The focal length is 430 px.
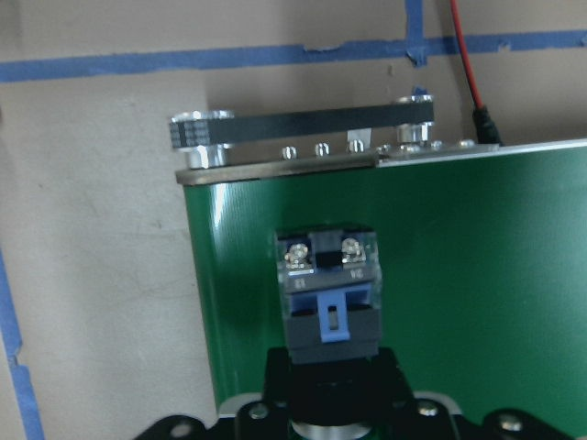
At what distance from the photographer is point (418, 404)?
11.4 centimetres

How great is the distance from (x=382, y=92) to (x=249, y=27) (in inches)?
3.16

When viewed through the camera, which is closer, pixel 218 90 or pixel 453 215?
pixel 453 215

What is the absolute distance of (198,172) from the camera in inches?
6.50

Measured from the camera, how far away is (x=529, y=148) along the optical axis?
0.595 feet

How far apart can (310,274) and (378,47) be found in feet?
0.513

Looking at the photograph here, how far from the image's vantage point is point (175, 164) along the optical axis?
230 mm

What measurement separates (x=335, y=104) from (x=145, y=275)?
0.471 ft

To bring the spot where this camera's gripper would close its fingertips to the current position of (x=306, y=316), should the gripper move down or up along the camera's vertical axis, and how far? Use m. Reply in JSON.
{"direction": "up", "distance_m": 0.028}

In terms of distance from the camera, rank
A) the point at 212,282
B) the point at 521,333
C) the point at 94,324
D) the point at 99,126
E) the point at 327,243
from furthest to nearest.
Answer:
the point at 94,324 → the point at 99,126 → the point at 521,333 → the point at 212,282 → the point at 327,243

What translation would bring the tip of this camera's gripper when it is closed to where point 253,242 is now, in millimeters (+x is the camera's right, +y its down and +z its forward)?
(-30, -49, 11)

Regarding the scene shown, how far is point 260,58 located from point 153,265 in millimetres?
128

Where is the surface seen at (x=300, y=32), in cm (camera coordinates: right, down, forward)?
(0.2, -10.0, 22.5)

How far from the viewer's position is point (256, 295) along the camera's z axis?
17.6 centimetres

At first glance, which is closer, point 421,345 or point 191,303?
point 421,345

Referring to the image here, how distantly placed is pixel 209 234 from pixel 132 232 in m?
0.086

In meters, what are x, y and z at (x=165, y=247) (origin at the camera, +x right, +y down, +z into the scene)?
(-0.073, 0.015, 0.239)

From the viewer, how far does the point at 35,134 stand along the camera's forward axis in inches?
8.58

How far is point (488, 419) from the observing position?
0.106 meters

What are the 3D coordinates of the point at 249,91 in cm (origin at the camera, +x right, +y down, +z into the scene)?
(-2.5, -7.0, 22.8)

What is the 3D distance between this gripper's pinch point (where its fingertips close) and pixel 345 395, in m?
0.030

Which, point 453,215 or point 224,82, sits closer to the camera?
point 453,215

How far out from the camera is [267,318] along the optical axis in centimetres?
17.9

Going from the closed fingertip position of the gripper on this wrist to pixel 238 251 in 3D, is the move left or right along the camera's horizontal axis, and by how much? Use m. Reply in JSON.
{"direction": "left", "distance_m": 0.035}

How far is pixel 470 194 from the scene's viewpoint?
180 millimetres

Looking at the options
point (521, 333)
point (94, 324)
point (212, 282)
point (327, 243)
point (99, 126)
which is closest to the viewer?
point (327, 243)

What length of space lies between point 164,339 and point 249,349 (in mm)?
92
